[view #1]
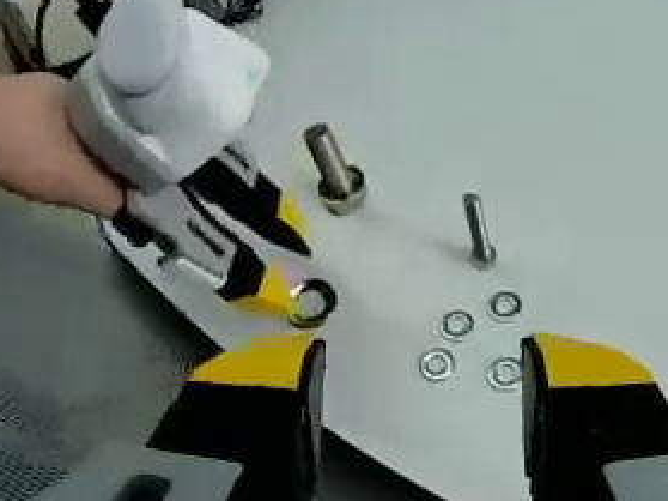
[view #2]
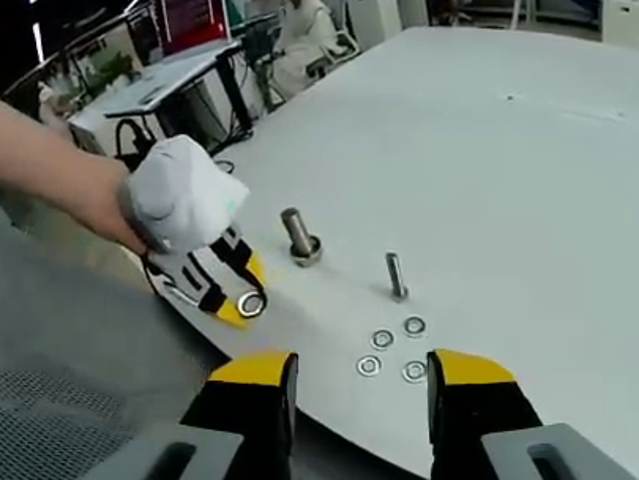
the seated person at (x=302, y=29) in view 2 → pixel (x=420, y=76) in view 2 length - 77.4 inches.
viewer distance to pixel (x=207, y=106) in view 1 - 7.3 inches.
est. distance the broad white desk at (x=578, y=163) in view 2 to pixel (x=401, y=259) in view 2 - 11.4 inches.
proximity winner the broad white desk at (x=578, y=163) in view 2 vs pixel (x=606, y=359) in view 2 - Pixel (x=606, y=359) in view 2.
